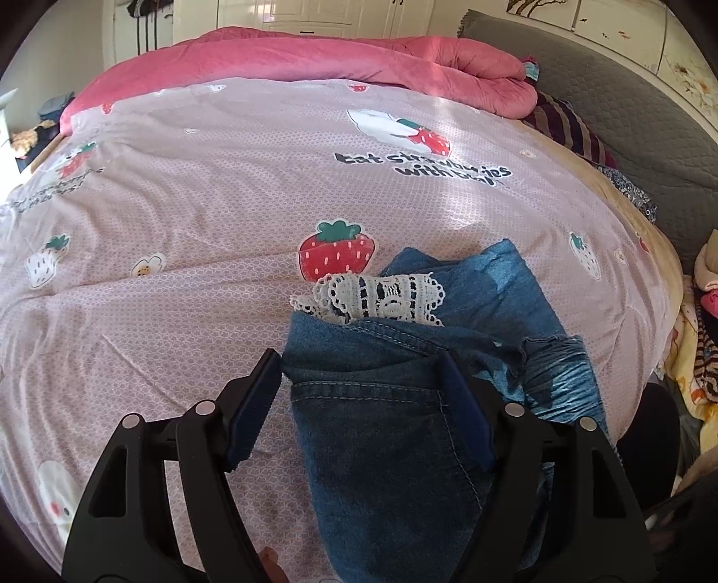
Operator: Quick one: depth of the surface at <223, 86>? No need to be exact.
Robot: Approximately 40 centimeters.
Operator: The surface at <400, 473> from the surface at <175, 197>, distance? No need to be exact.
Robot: 27 centimeters or so.
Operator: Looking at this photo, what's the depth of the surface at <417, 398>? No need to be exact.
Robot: I'd estimate 10 centimeters.
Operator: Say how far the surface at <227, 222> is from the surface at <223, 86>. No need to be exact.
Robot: 44 centimeters
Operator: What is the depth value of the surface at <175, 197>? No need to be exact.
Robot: It's about 21 centimeters away.
